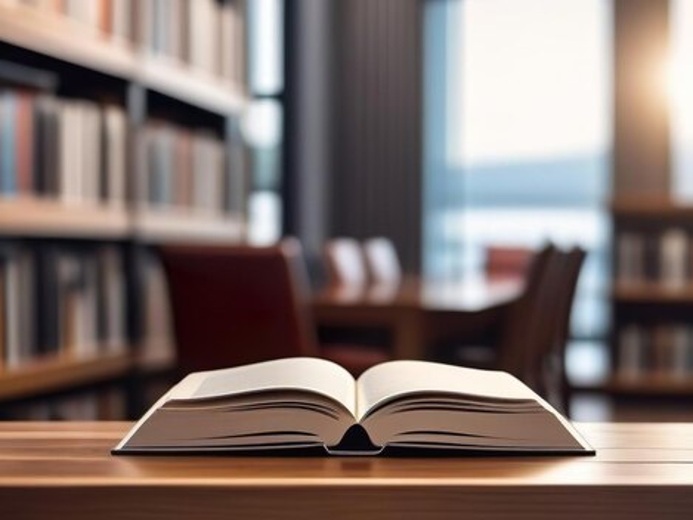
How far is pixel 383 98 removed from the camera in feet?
25.9

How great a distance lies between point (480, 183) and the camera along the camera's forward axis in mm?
9179

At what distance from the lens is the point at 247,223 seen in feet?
15.8

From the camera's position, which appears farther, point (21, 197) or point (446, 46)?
point (446, 46)

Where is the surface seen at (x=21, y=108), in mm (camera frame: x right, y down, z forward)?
(-796, -371, 2970)

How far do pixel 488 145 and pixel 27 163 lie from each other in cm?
628

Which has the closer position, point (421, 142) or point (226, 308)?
point (226, 308)

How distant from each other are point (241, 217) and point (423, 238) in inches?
130

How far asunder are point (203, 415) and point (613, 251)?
521 cm

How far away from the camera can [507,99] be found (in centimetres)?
889

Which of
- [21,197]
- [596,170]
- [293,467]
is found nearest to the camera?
[293,467]

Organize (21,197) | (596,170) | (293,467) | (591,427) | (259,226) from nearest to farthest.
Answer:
1. (293,467)
2. (591,427)
3. (21,197)
4. (259,226)
5. (596,170)

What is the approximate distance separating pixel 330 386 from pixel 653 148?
6.73 metres

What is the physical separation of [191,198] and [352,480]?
3.23 m

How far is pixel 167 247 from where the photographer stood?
3059 mm

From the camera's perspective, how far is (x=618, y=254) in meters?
6.19

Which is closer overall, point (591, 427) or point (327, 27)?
point (591, 427)

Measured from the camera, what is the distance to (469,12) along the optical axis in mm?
8782

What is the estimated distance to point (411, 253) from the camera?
311 inches

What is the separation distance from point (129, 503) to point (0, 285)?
6.33 ft

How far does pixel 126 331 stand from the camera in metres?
3.66

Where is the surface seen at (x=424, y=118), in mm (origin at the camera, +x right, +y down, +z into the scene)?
(519, -936, 7992)

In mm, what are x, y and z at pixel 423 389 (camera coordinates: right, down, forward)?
(79, 133, 1243)
